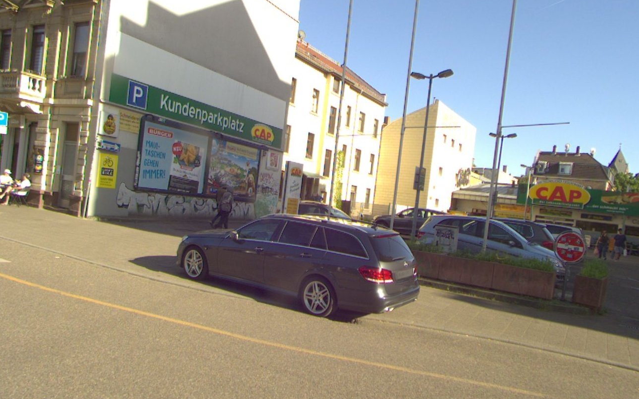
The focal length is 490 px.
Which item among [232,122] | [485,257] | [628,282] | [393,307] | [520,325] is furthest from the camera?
[232,122]

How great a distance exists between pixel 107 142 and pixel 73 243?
6864 mm

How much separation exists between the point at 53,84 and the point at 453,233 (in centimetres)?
1585

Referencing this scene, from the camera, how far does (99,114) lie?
17742mm

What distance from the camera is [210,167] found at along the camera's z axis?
22709 mm

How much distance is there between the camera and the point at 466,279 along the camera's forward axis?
1101 centimetres

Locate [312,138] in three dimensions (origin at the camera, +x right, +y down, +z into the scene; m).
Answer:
(-0.57, -4.79, 40.40)

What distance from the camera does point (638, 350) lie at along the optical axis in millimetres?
7802

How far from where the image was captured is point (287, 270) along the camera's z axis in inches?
322

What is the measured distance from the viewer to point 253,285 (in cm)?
871

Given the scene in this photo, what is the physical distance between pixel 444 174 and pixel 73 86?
39.7 metres

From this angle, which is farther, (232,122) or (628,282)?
(232,122)

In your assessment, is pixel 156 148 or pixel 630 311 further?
pixel 156 148

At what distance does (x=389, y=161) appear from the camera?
165 feet

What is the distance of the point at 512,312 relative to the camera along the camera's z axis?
9.61m

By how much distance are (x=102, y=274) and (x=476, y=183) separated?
58947mm

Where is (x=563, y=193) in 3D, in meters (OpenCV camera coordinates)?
(23.79, -0.56, 47.94)

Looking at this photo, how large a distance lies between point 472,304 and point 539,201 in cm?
4352

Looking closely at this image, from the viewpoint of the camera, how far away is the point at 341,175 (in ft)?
140

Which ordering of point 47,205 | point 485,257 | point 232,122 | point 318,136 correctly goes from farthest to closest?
1. point 318,136
2. point 232,122
3. point 47,205
4. point 485,257

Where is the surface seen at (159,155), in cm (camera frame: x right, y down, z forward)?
(-657, -173, 2016)

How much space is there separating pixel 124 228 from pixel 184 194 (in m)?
4.95

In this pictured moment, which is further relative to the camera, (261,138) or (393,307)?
(261,138)
